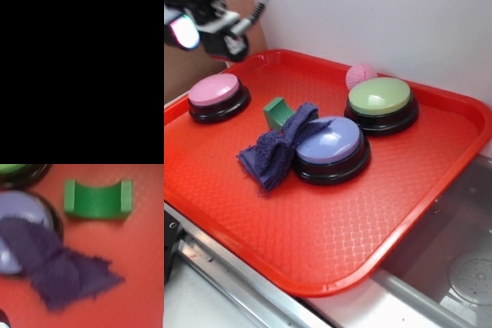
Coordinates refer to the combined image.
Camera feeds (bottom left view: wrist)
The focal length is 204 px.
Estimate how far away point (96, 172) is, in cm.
21.4
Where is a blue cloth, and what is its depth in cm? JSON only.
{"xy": [58, 266], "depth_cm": 15.9}
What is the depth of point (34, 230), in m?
0.146
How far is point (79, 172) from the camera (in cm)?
21.5
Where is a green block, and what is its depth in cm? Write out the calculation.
Location: (97, 199)
Edge pixels: (63, 199), (132, 199)
Size in the image = 132 - 63 = 69 px
Real size ~ 6.1 cm
Depth = focal length * real size / size in the image = 204 * 6.1 / 69 = 18.0 cm
